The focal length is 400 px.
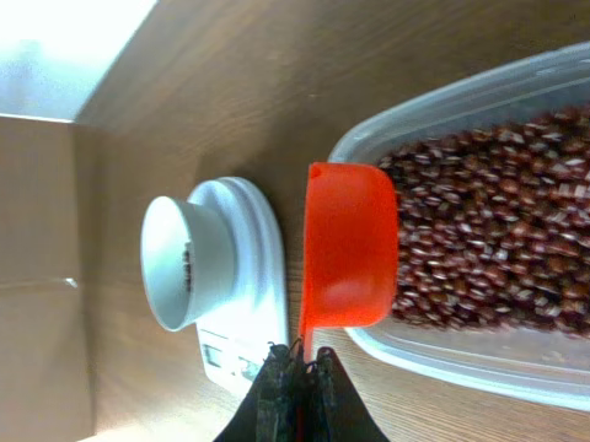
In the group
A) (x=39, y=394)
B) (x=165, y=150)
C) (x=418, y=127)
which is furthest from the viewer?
(x=39, y=394)

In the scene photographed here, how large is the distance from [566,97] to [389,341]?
126 millimetres

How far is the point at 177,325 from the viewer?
355mm

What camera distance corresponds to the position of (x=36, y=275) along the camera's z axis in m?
1.01

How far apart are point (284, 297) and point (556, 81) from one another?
0.27 meters

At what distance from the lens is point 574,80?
0.415 feet

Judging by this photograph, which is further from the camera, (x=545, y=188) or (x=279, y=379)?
(x=545, y=188)

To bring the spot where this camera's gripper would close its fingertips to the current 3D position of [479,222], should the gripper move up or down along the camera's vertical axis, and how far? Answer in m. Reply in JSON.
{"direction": "up", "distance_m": 0.034}

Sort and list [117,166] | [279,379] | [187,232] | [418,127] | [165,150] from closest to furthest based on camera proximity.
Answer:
[279,379] → [418,127] → [187,232] → [165,150] → [117,166]

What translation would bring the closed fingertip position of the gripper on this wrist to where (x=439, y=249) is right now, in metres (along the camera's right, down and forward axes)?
(0.065, -0.021, 0.091)

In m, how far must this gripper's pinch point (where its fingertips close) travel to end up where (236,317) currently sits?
0.29

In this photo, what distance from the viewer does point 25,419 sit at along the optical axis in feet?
3.17

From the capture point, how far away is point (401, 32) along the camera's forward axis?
258mm

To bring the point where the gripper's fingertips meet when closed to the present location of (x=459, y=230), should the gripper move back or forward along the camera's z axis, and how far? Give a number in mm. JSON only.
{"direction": "forward", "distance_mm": 85}

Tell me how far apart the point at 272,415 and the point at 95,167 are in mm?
961

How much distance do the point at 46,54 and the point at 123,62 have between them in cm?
14.2

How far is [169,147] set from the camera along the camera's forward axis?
567mm

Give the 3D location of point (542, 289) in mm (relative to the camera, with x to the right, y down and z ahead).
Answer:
(103, 28, 161)

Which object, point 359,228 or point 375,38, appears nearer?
point 359,228

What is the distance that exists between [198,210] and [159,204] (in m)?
0.05

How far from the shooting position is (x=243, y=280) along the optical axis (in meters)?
0.35

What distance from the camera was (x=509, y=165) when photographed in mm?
165

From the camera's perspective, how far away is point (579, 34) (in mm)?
180

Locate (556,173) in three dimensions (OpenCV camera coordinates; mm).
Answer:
(104, -19, 154)

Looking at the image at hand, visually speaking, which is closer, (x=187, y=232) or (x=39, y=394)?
(x=187, y=232)

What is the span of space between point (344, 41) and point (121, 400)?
2.685 ft

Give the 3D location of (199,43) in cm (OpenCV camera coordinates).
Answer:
(-11.4, -21.5, 48.4)
